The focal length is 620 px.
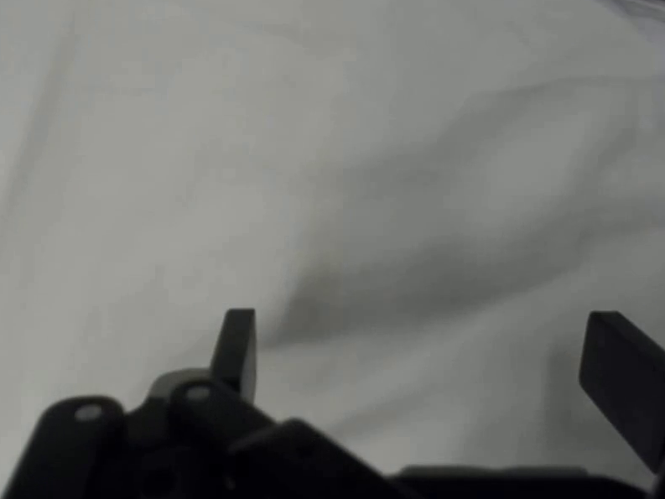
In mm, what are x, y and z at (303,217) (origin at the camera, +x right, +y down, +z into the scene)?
(-10, -11, 203)

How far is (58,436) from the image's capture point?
9.9 centimetres

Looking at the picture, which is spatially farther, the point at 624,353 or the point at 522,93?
the point at 522,93

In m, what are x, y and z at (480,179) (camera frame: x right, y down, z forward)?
(0.046, -0.022, 0.195)

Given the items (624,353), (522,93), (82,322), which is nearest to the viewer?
(624,353)

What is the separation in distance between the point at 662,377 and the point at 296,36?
140mm

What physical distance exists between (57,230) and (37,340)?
4.1cm

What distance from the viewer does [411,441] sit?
0.678 feet

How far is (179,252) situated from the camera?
0.687ft

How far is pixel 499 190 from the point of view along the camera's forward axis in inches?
7.67

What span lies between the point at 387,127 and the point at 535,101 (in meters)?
0.045

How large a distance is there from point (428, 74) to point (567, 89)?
42mm

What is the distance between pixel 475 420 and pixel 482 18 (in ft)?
0.418

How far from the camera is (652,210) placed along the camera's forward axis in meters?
0.190

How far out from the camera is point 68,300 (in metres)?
0.216

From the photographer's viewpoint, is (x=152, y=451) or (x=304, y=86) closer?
(x=152, y=451)

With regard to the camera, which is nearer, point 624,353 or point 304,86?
point 624,353

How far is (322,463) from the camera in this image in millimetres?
89

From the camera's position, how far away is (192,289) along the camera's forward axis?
0.210 m

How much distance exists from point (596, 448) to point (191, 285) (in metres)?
0.142

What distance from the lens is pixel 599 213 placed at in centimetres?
19.2

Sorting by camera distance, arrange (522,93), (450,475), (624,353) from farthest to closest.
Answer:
(522,93) > (624,353) > (450,475)

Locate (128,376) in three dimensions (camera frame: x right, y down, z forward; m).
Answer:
(-0.073, 0.046, 0.217)
